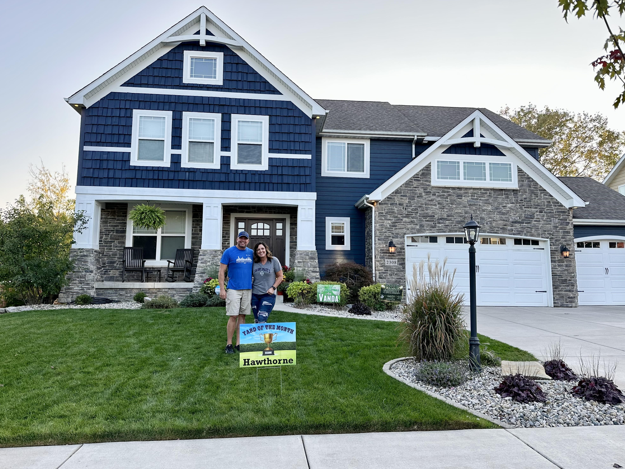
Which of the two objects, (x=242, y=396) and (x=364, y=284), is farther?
(x=364, y=284)

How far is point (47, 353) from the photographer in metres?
5.81

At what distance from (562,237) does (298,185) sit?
8.83 m

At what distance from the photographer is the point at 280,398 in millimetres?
4132

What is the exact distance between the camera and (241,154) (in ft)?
41.4

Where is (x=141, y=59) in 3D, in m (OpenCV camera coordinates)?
(-5.37, -5.49, 12.35)

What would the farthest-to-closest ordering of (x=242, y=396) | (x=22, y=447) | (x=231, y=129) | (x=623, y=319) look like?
(x=231, y=129), (x=623, y=319), (x=242, y=396), (x=22, y=447)

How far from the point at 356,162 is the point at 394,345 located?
29.8 ft

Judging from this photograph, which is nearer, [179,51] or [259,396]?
[259,396]

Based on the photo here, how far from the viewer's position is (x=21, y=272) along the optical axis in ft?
33.0

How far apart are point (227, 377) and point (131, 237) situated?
384 inches

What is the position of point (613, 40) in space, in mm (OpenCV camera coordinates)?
(2054, -1320, 2681)

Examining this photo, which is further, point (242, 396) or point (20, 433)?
point (242, 396)

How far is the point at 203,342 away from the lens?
6.48m

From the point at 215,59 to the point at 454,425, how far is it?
12.6 m

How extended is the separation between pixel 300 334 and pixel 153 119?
899cm

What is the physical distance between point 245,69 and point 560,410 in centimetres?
1231

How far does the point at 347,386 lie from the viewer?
4.54m

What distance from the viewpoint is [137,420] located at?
3.60m

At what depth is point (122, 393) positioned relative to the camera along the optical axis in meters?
4.26

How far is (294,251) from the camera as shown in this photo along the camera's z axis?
45.2 feet

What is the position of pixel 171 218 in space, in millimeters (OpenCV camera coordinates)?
(-4834, -533, 13439)

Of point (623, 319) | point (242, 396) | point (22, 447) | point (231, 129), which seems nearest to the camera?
point (22, 447)
